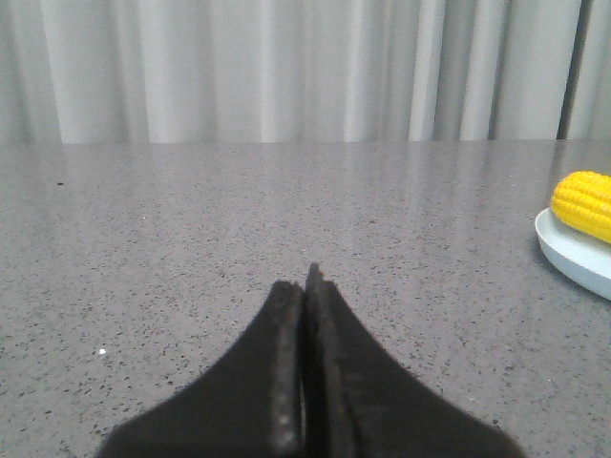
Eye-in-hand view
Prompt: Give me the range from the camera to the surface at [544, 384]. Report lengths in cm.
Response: 23.3 cm.

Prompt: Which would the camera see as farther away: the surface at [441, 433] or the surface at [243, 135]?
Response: The surface at [243, 135].

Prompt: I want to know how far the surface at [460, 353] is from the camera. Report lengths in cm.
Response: 25.5 cm.

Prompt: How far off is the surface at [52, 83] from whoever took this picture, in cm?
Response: 69.6 cm.

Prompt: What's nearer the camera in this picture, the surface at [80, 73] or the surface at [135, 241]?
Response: The surface at [135, 241].

